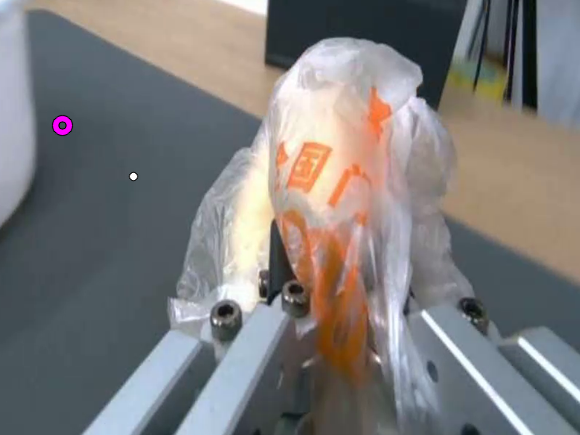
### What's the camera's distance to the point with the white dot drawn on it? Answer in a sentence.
From where the picture was taken, the point with the white dot drawn on it is about 239 mm away.

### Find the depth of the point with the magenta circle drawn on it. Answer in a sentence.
The photo places the point with the magenta circle drawn on it at a depth of 264 mm.

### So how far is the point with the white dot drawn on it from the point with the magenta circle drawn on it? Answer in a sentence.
As the crow flies, the point with the white dot drawn on it to the point with the magenta circle drawn on it is 76 mm.

